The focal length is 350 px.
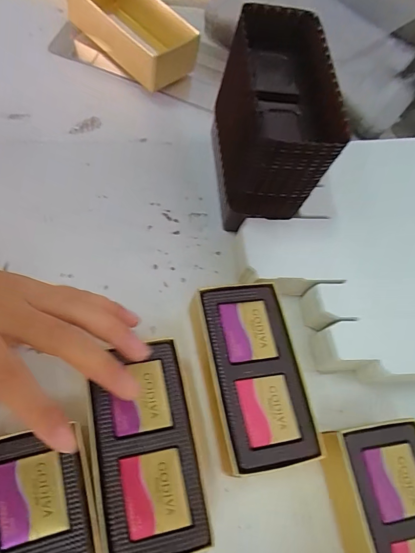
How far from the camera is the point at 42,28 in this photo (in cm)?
36.3

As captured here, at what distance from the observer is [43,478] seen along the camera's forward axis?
156 millimetres

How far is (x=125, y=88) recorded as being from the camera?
34.5 cm

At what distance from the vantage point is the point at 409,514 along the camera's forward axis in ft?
0.634

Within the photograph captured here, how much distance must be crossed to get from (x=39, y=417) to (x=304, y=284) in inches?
7.80

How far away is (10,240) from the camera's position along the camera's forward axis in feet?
0.807

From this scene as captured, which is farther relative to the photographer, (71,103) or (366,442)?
(71,103)

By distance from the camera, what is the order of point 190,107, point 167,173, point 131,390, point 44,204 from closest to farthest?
point 131,390
point 44,204
point 167,173
point 190,107

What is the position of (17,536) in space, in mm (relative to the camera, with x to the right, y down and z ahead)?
(-92, 125, 141)

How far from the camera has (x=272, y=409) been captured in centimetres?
20.4

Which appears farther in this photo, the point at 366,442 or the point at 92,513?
the point at 366,442

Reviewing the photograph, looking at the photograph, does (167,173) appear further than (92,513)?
Yes

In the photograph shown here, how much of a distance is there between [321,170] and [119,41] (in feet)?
0.712

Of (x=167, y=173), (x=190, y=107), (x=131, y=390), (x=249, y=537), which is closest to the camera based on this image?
(x=131, y=390)

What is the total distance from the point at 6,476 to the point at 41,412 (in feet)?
0.179

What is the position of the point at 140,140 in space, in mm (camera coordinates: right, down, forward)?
(-62, -114, 323)

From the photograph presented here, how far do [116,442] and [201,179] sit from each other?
22.4 cm

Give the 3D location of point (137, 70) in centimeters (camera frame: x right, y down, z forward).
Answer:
(-6.5, -17.7, 33.8)

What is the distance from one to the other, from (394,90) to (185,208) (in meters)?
0.233

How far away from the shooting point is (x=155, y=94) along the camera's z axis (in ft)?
1.136

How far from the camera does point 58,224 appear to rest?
0.263m

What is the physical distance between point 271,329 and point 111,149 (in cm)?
20.3

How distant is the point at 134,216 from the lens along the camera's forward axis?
283 millimetres
